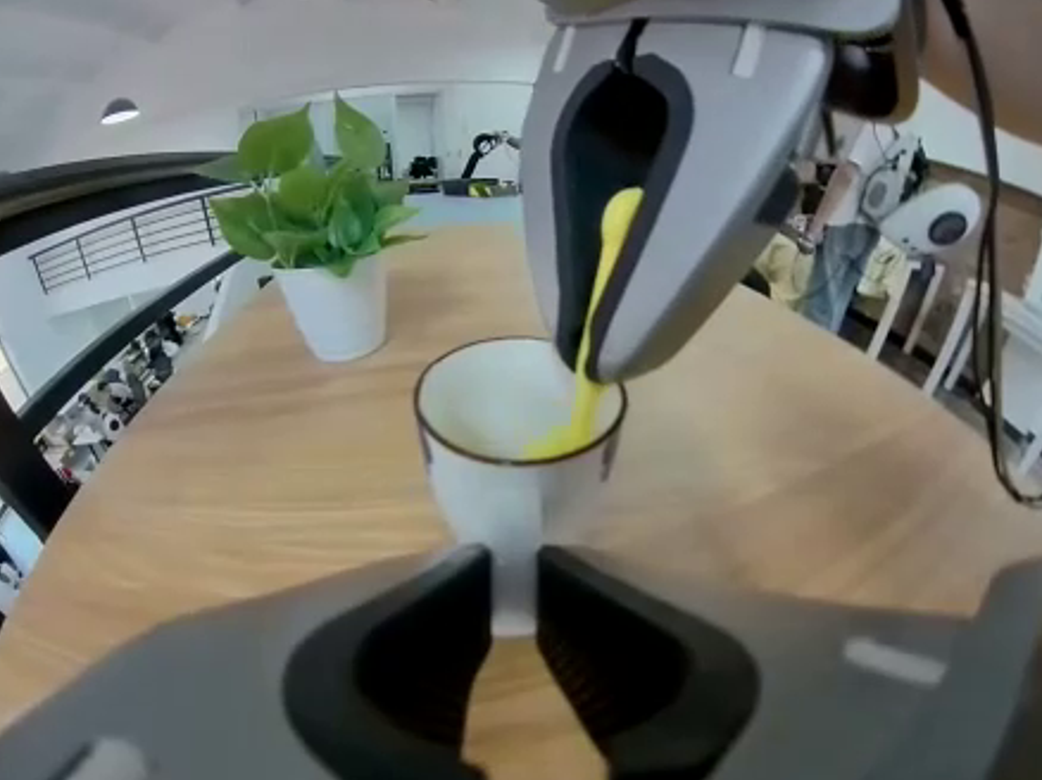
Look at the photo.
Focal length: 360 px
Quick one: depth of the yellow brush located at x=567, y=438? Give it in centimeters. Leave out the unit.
13.0
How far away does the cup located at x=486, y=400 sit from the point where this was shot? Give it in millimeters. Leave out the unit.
154
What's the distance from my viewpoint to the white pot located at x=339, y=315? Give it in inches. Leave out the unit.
12.0
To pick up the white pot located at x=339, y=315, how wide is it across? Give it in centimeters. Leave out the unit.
8.9
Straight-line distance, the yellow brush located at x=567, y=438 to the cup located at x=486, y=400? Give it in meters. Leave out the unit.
0.041
